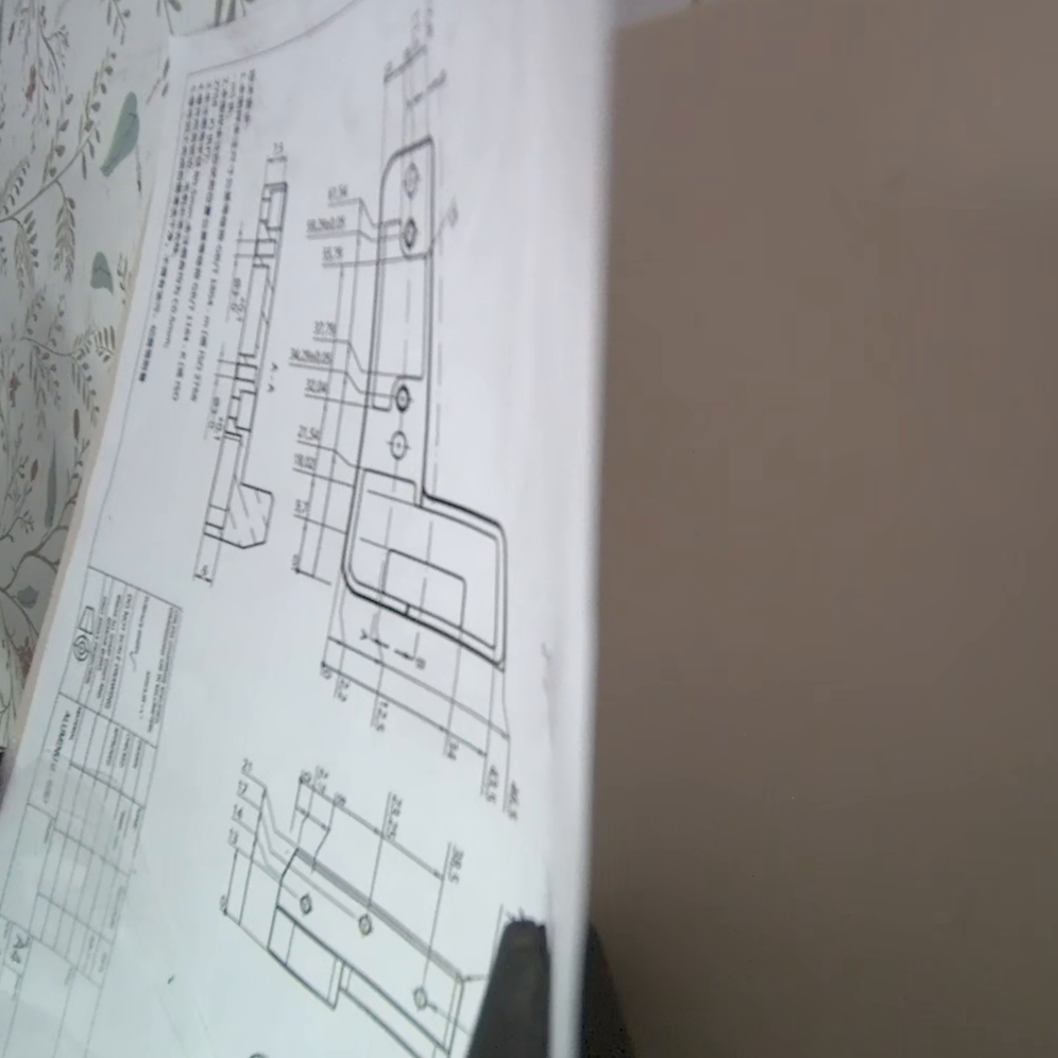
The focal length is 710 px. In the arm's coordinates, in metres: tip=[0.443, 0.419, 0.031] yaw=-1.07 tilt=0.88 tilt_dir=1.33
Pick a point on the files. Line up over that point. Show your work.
Files: at (313, 489)
Spot straight below the gripper: (557, 956)
Gap right in the picture ≈ -0.054 m
Gap up in the picture ≈ 0.066 m
Picture right, in the arm's axes = (cos(yaw), sin(yaw)) = (cos(-1.07), sin(-1.07)) = (0.480, -0.877)
Picture up, in the arm's axes = (-sin(yaw), cos(yaw)) = (0.877, 0.480)
Move = gap right · picture right + gap up · picture up = -0.054 · (0.480, -0.877) + 0.066 · (0.877, 0.480) = (0.032, 0.079) m
Goal = tip + move = (0.443, 0.419) + (0.032, 0.079) = (0.475, 0.498) m
Length of the move = √(0.032² + 0.079²) = 0.085 m
Lined up already (within 0.02 m)? 0.085 ≥ 0.02, so no
